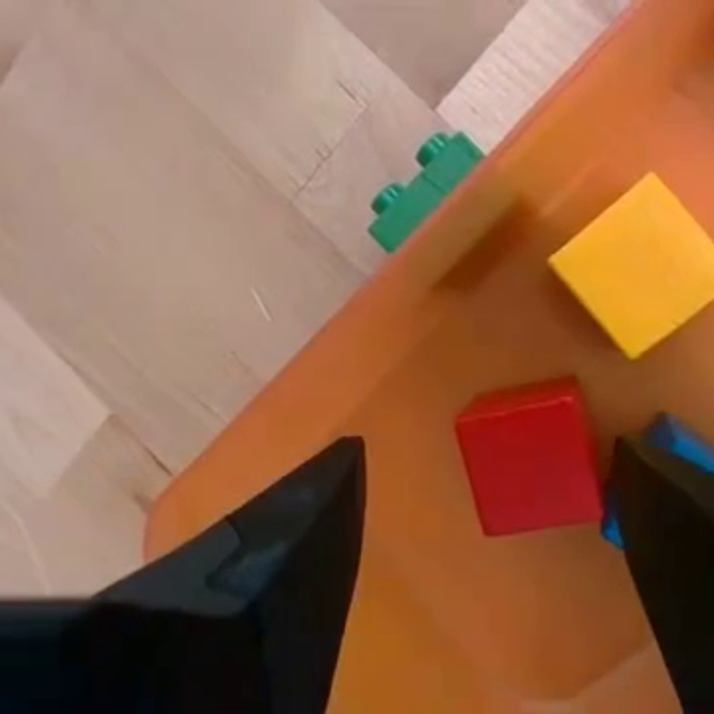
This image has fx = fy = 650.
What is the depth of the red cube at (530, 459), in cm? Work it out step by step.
True size: about 3.1 cm
Edges: (467, 472), (595, 446)
Apparent size = sqrt((595 - 467)^2 + (472 - 446)^2) = 131 px
Distance = focal length * true size / apparent size = 650 * 3.1 / 131 = 15.4 cm
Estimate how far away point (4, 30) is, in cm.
20.3
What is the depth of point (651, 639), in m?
0.184
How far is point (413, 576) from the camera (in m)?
0.198
